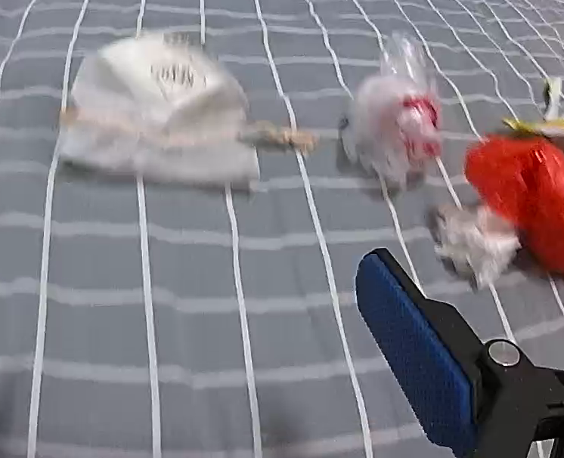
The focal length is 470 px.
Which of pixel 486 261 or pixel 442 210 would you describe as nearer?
pixel 486 261

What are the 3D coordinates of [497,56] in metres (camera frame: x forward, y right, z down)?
(0.398, 0.218, -0.151)

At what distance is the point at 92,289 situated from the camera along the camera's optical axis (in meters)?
0.197

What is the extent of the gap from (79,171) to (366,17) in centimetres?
29.0

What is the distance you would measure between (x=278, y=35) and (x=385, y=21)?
116mm

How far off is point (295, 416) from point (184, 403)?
4.9 cm

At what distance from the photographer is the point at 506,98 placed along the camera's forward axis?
1.167ft

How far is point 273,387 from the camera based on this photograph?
0.202 metres

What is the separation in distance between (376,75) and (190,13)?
0.565ft

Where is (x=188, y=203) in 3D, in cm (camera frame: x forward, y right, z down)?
(24.1, -4.9, -1.3)

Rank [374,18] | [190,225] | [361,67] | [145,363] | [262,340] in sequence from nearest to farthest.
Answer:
[145,363]
[262,340]
[190,225]
[361,67]
[374,18]

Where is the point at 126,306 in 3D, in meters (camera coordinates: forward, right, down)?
(0.197, -0.067, 0.036)

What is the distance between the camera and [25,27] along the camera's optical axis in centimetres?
29.5

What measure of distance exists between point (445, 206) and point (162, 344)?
0.596 feet

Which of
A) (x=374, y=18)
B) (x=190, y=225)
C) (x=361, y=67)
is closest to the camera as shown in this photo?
(x=190, y=225)

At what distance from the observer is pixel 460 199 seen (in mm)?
285

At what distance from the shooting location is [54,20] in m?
0.305

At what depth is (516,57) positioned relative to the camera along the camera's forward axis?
409 mm

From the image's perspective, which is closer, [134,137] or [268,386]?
[268,386]

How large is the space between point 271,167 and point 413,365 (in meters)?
0.193

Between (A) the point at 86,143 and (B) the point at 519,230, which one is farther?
(B) the point at 519,230

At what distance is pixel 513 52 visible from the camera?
0.414 meters

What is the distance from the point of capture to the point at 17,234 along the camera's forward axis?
0.201m
